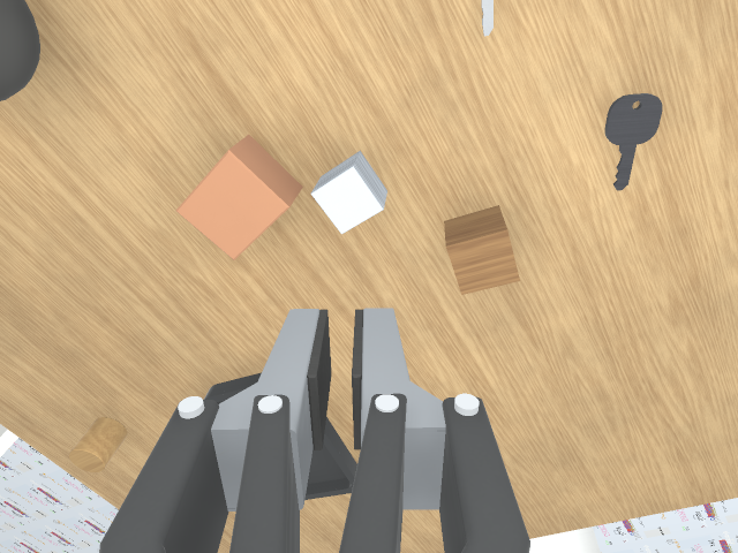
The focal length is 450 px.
> Of the cube at [351, 192] and the cylinder at [98, 445], which lies nearer to the camera?
The cube
> Which is nearer to us in this shot, the block at [240, 197] or pixel [25, 330]?
The block at [240, 197]
> Looking at this photo, what's the depth of pixel [451, 249] in inches?
9.1 inches
